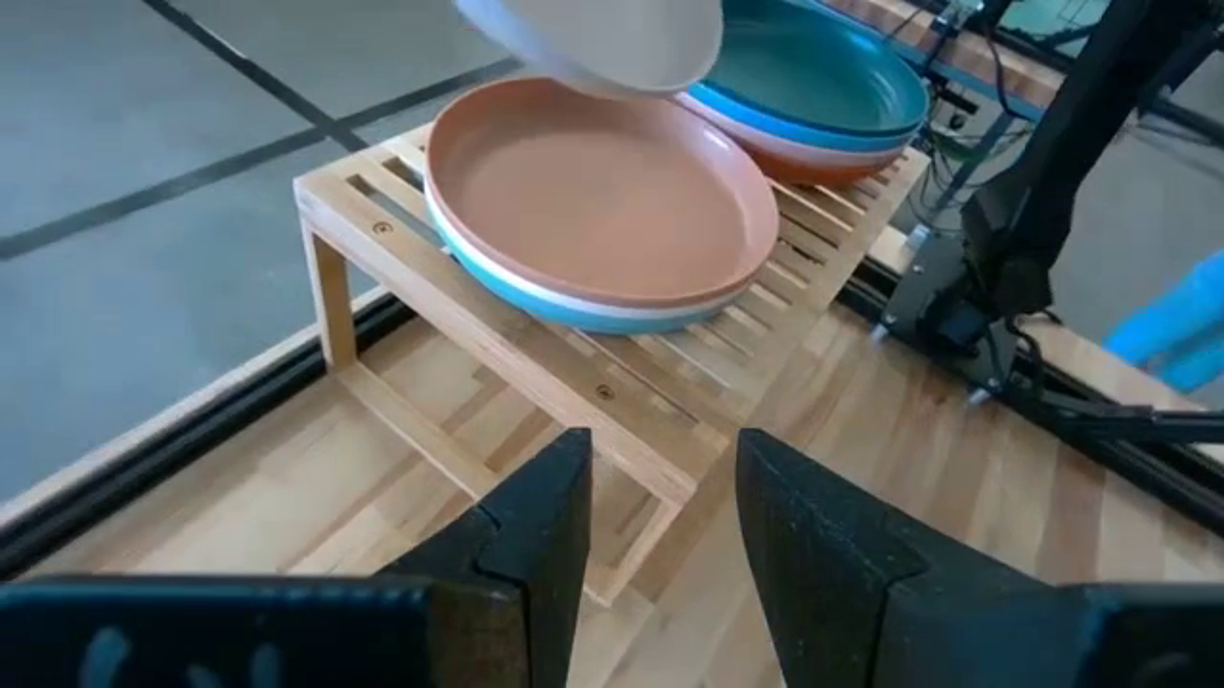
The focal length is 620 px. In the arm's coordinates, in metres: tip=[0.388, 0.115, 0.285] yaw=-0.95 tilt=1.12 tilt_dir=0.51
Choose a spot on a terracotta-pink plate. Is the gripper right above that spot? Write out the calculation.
Terracotta-pink plate: at (603, 192)
Spot straight below the gripper: below the image
Offset right in the image: about 0.004 m
Offset up in the image: about 0.237 m
Image right, in the arm's axes = (cos(yaw), sin(yaw)) = (cos(-0.95), sin(-0.95)) = (0.582, -0.813)
Image up, in the arm's axes = (-sin(yaw), cos(yaw)) = (0.813, 0.582)
Move = offset right * image right + offset up * image up = 0.004 * (0.582, -0.813) + 0.237 * (0.813, 0.582) = (0.195, 0.135) m
New position = tip + move = (0.388, 0.115) + (0.195, 0.135) = (0.583, 0.250) m
Distance to move = sqrt(0.195^2 + 0.135^2) = 0.237 m
Lined up (within 0.02 m)? 0.237 >= 0.02, so no
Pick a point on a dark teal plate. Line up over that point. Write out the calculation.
Dark teal plate: at (813, 77)
Spot straight below the gripper: below the image
Offset right in the image: about 0.154 m
Offset up in the image: about 0.401 m
Image right, in the arm's axes = (cos(yaw), sin(yaw)) = (cos(-0.95), sin(-0.95)) = (0.582, -0.813)
Image up, in the arm's axes = (-sin(yaw), cos(yaw)) = (0.813, 0.582)
Move = offset right * image right + offset up * image up = 0.154 * (0.582, -0.813) + 0.401 * (0.813, 0.582) = (0.416, 0.108) m
New position = tip + move = (0.388, 0.115) + (0.416, 0.108) = (0.804, 0.223) m
Distance to move = sqrt(0.416^2 + 0.108^2) = 0.430 m
Lined up to begin with (within 0.02 m)? 0.430 >= 0.02, so no
